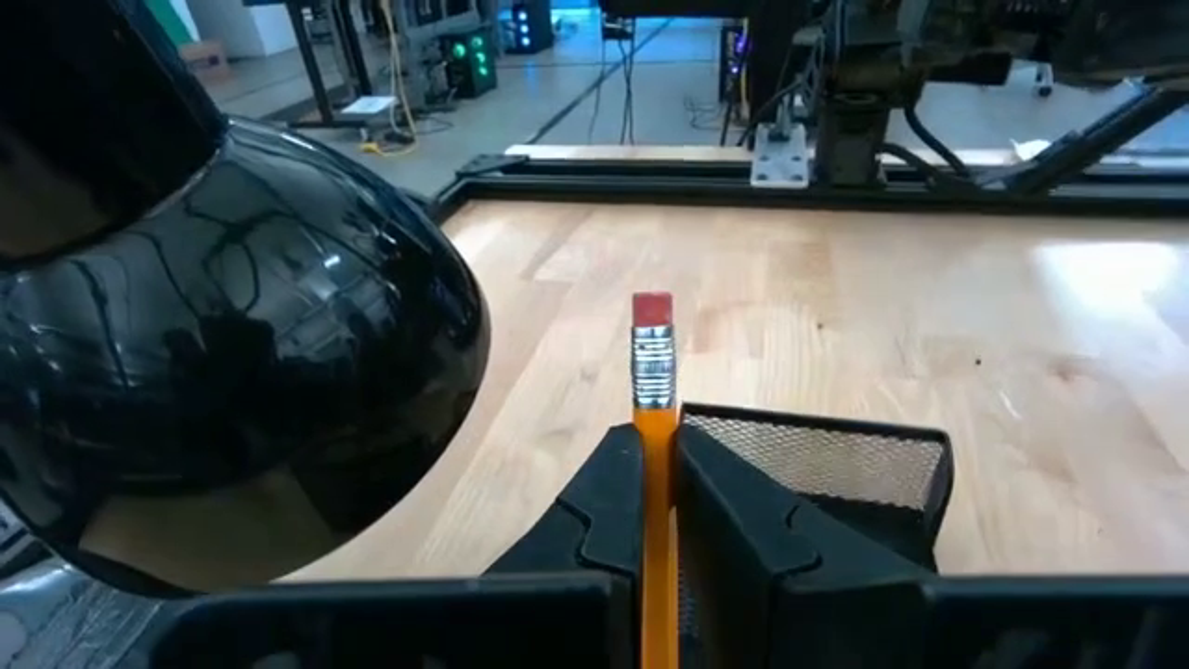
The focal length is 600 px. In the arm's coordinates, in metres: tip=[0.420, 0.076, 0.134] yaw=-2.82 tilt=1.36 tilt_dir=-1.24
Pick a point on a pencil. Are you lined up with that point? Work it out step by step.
Pencil: at (651, 439)
Spot straight below the gripper: (654, 445)
Error right in the image ≈ -0.001 m
Error up in the image ≈ -0.005 m
Image right, in the arm's axes = (cos(yaw), sin(yaw)) = (cos(-2.82), sin(-2.82)) = (-0.949, -0.316)
Image up, in the arm's axes = (-sin(yaw), cos(yaw)) = (0.316, -0.949)
Move = error right × image right + error up × image up = -0.001 × (-0.949, -0.316) + (-0.005) × (0.316, -0.949) = (-0.001, 0.005) m
Goal = tip + move = (0.420, 0.076) + (-0.001, 0.005) = (0.419, 0.081) m
Distance to move = √((-0.001)² + 0.005²) = 0.005 m
Lined up (within 0.02 m)? 0.005 < 0.02, so yes
